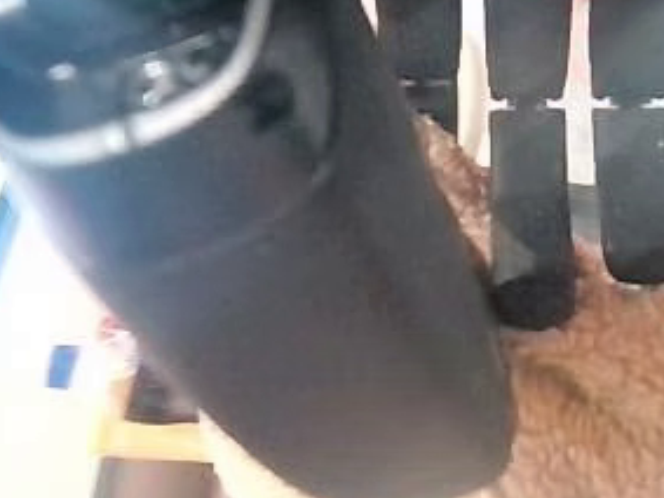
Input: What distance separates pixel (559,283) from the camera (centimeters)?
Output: 9.8
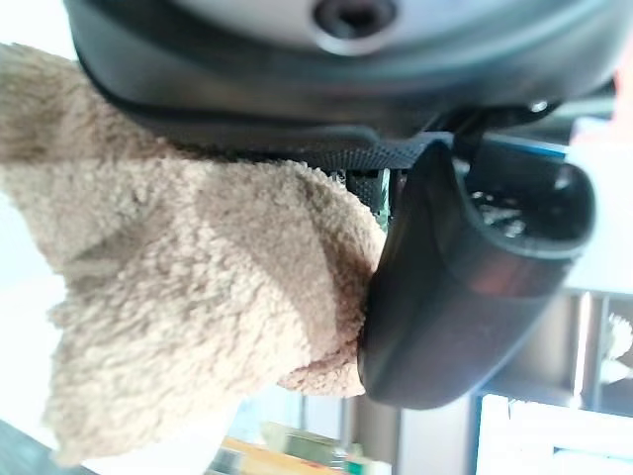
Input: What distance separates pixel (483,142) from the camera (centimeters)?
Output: 5.3
